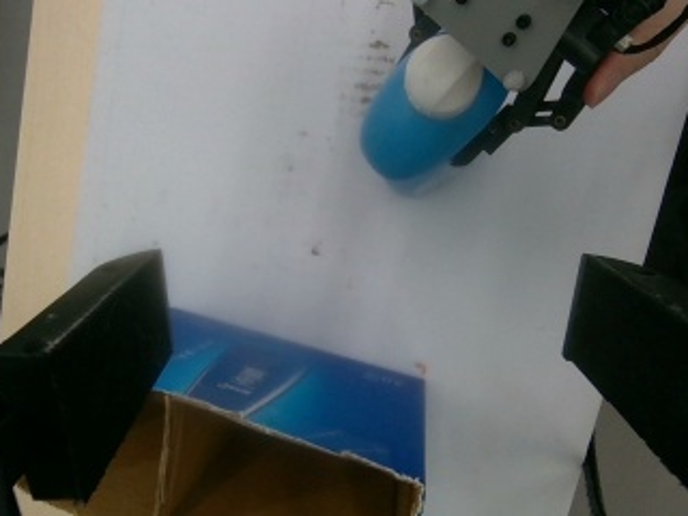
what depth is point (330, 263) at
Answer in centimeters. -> 40.9 cm
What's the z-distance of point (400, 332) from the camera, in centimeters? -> 40.5 cm
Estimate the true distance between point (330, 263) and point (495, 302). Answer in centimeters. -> 14.2 cm
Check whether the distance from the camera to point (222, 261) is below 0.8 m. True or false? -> true
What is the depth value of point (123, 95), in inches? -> 16.8 in
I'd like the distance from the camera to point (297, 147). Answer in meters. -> 0.404 m
